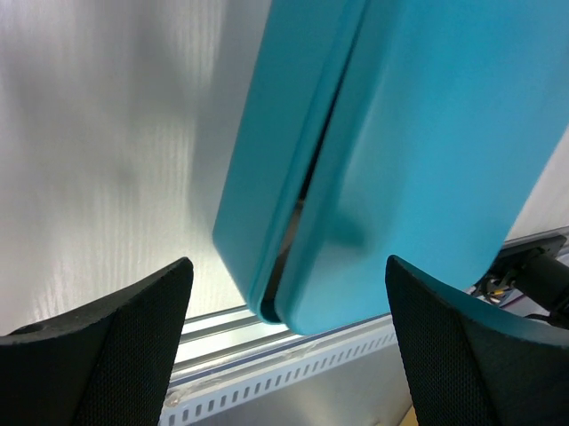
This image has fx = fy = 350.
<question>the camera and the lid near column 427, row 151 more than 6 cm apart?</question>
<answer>Yes</answer>
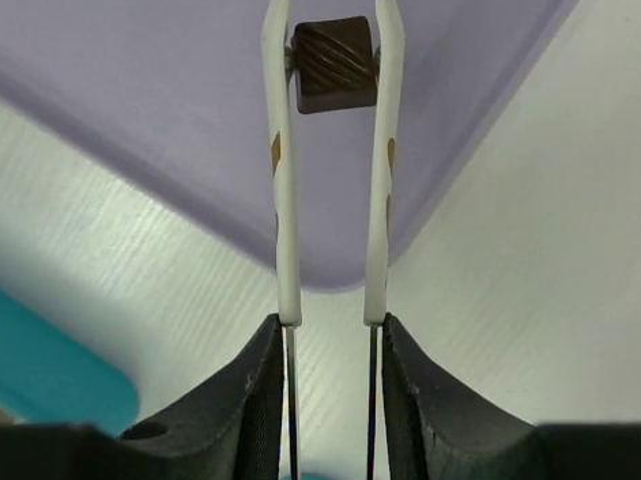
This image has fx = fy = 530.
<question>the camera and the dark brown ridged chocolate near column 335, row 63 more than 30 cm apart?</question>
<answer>No</answer>
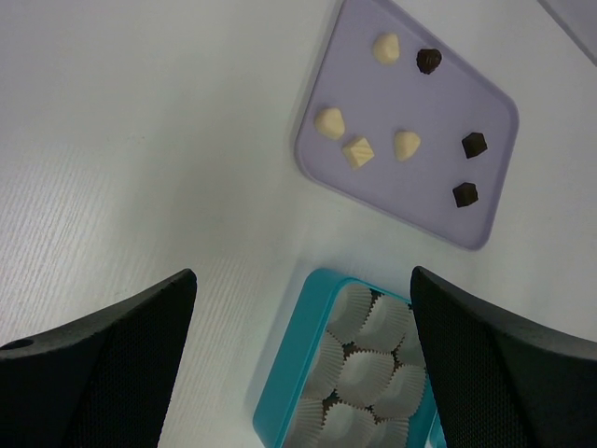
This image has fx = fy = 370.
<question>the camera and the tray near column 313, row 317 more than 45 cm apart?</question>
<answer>No</answer>
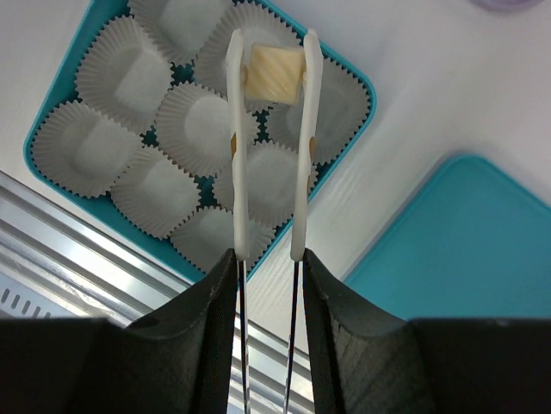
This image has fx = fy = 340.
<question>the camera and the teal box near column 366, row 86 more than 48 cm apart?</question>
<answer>No</answer>
